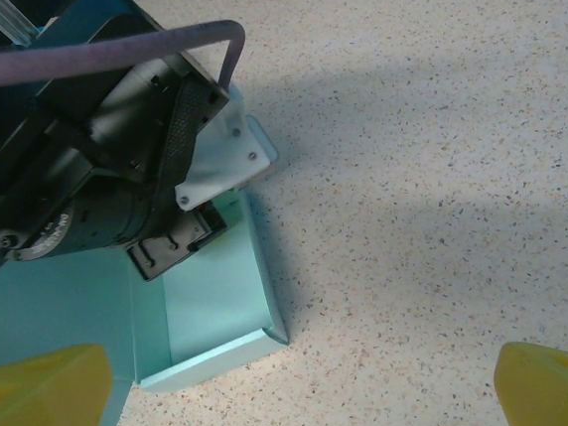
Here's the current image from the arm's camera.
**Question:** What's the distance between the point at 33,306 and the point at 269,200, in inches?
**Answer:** Estimated: 7.8 inches.

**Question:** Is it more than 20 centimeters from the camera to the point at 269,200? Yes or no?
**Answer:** Yes

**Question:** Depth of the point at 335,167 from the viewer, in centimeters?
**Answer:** I'd estimate 35.1 centimeters.

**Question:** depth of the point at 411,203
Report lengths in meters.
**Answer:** Roughly 0.308 meters from the viewpoint.

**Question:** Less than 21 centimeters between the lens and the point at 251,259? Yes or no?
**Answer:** No

